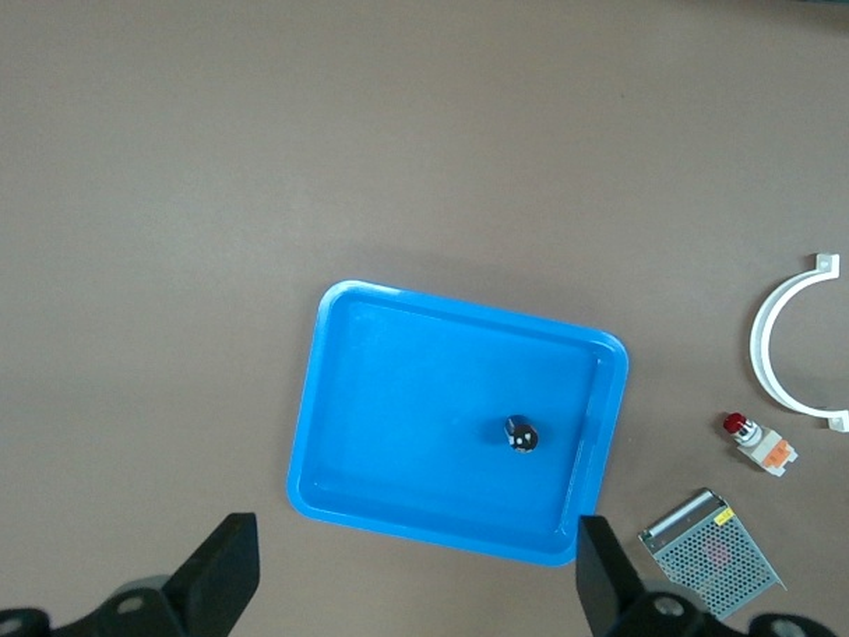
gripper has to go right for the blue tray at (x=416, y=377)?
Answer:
no
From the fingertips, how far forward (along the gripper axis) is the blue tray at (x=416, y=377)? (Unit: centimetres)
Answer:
44.0 centimetres
